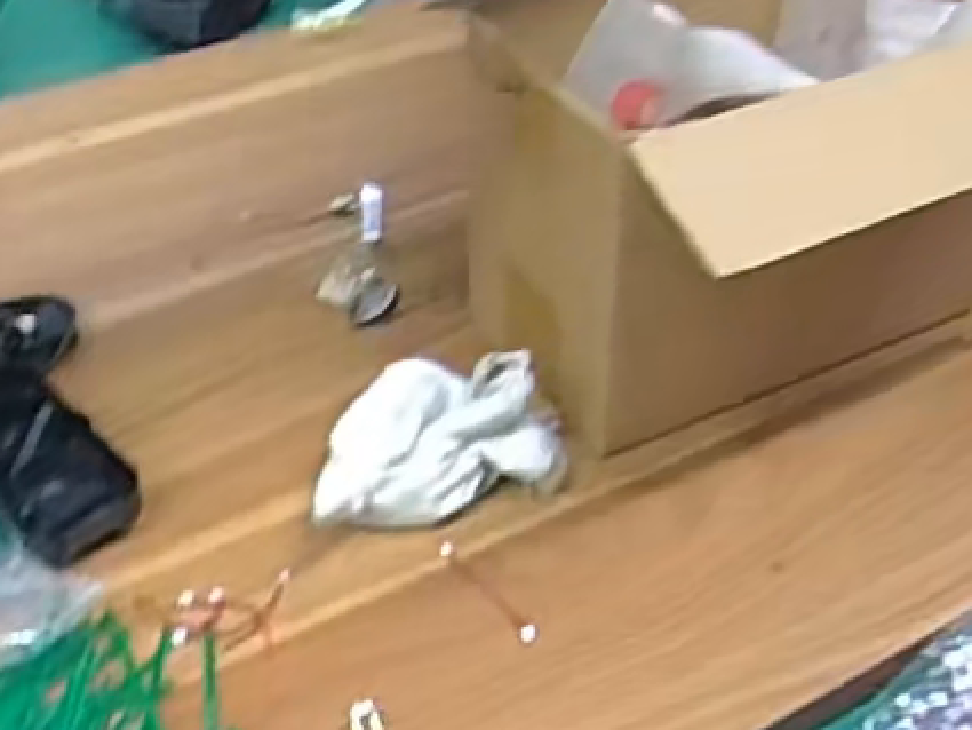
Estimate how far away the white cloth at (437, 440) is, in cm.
57.5
